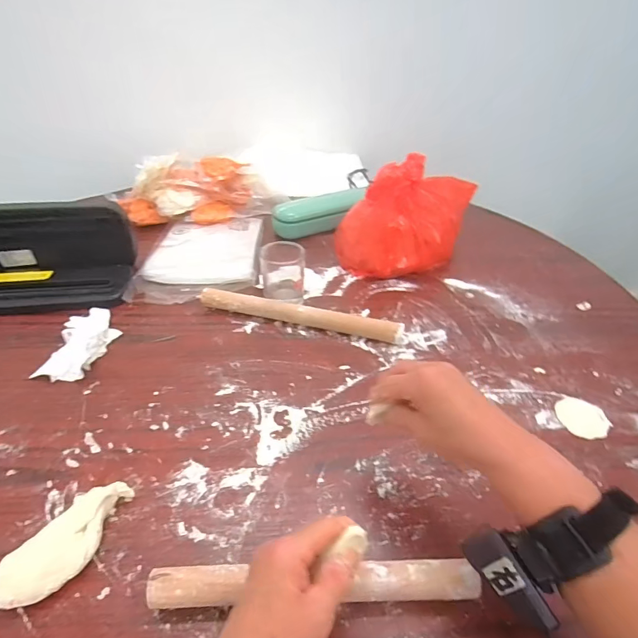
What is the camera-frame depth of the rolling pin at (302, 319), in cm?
57.9
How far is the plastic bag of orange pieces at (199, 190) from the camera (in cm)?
81.6
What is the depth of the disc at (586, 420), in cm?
47.4
